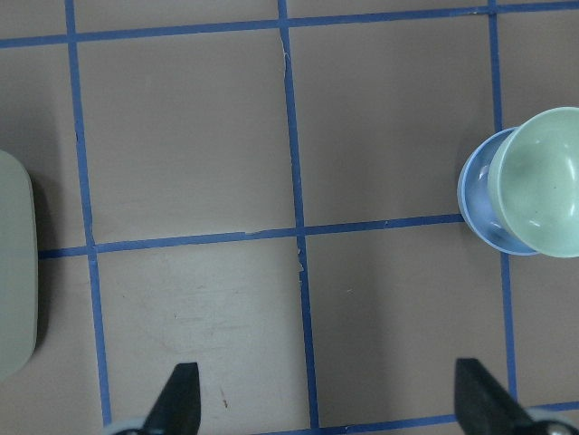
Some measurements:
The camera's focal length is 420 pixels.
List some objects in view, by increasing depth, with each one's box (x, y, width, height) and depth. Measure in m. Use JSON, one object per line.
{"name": "light blue plate", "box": [457, 128, 80, 128], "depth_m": 0.454}
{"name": "pale green tray", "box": [0, 151, 38, 231], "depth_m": 0.454}
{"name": "light green bowl", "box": [489, 107, 90, 150], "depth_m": 0.475}

